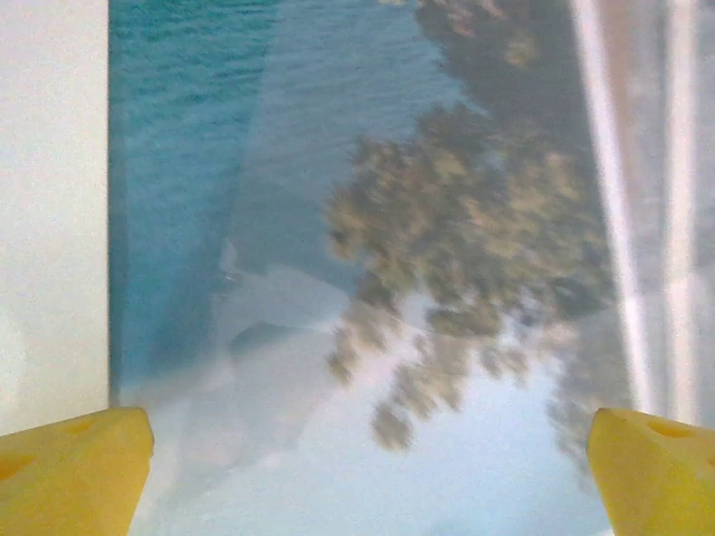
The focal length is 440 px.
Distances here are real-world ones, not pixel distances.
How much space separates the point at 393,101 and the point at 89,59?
0.085 metres

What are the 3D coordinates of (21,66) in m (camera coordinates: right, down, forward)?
(-0.073, -0.043, 0.092)

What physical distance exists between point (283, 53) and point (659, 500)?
0.133 meters

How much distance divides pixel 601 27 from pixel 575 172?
0.246 feet

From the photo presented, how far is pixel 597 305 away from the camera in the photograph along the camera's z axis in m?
0.198

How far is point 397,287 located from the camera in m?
0.142

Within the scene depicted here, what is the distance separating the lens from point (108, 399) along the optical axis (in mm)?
100

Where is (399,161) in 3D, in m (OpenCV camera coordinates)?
(0.012, -0.035, 0.142)

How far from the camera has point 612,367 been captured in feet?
0.669

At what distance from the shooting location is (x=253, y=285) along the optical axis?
0.118 metres

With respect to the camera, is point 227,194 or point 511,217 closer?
point 227,194

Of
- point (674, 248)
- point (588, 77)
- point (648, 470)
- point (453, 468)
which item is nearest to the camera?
point (648, 470)

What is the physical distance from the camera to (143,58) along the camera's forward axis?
10.5 centimetres

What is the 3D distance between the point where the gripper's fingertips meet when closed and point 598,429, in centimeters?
4.7

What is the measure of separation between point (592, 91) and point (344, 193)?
0.469 ft

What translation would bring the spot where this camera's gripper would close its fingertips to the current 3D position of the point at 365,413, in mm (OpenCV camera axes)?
(0, 10, 43)

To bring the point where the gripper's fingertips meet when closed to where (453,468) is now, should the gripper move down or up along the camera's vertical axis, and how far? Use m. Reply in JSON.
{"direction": "down", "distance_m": 0.035}

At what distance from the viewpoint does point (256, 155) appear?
12.0 cm

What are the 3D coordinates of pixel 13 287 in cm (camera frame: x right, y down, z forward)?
(-7.3, 0.4, 9.1)

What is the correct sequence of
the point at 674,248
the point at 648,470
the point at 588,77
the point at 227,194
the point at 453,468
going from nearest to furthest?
the point at 648,470, the point at 227,194, the point at 453,468, the point at 588,77, the point at 674,248

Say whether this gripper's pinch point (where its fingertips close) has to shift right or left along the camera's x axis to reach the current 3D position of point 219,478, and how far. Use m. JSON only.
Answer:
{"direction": "left", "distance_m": 0.039}

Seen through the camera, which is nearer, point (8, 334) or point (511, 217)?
point (8, 334)

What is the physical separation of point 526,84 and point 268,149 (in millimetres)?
115

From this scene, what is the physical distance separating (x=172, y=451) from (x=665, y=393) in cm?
24.0

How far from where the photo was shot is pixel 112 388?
10.0 cm

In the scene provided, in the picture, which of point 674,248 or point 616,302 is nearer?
point 616,302

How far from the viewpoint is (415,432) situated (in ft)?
0.478
